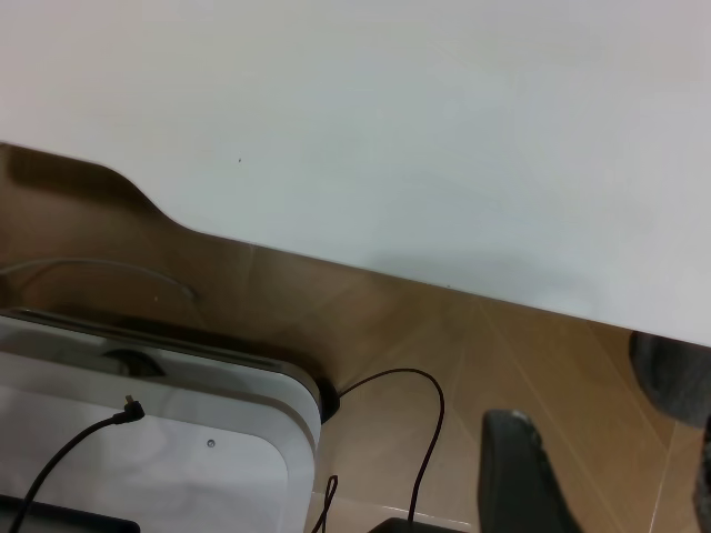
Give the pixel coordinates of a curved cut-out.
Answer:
(144, 200)

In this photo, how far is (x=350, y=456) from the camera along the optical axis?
1.16 metres

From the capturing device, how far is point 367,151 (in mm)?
397

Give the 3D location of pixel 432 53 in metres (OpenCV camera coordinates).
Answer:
(0.048, -0.127, 0.393)

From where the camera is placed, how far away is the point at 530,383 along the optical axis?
115.7 centimetres

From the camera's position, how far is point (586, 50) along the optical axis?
0.40m

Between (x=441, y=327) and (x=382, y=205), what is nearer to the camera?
(x=382, y=205)

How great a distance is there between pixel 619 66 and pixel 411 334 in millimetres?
783

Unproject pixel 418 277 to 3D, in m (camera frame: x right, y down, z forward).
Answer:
(0.042, 0.003, 0.408)

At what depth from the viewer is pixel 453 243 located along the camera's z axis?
0.41m

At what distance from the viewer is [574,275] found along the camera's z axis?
0.41m

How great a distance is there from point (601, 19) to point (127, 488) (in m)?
0.63

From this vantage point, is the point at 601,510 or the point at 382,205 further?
the point at 601,510

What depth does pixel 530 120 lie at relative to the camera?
398mm

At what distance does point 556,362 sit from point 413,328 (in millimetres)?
249

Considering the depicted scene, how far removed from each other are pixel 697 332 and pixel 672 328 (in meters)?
0.01

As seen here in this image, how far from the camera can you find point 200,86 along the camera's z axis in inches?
15.41
